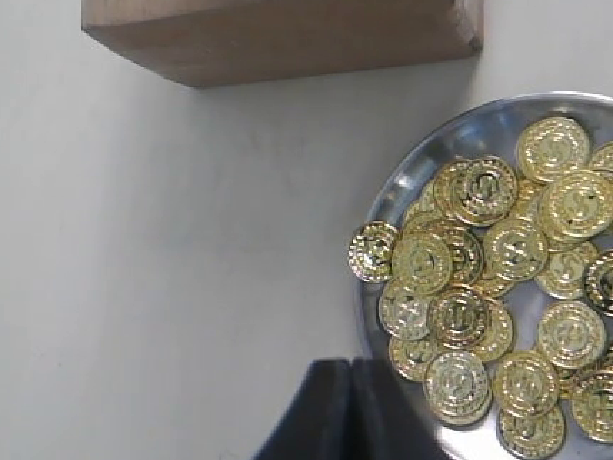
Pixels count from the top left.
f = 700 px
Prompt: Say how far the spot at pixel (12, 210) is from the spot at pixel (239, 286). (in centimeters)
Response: Approx. 20.0 cm

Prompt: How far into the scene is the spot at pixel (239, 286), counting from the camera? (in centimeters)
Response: Approx. 44.1 cm

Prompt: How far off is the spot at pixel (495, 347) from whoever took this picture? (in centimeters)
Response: Approx. 36.7 cm

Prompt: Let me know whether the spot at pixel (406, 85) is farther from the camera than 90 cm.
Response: No

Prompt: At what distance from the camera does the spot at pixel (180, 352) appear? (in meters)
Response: Approx. 0.455 m

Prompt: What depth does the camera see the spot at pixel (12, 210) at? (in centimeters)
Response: Approx. 53.1 cm

